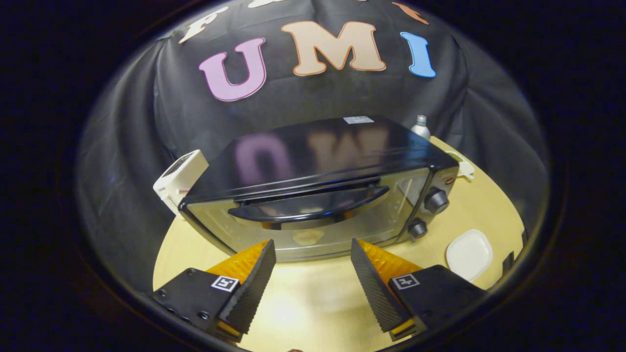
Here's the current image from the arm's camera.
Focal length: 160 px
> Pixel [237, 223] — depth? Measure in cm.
15.0 centimetres
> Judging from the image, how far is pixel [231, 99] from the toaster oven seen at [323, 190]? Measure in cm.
59.8 centimetres
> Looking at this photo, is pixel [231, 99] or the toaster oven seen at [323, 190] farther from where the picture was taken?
pixel [231, 99]
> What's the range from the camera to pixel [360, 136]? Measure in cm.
19.4 centimetres
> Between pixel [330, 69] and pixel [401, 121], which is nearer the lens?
pixel [330, 69]
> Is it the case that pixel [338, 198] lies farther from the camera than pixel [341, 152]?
no
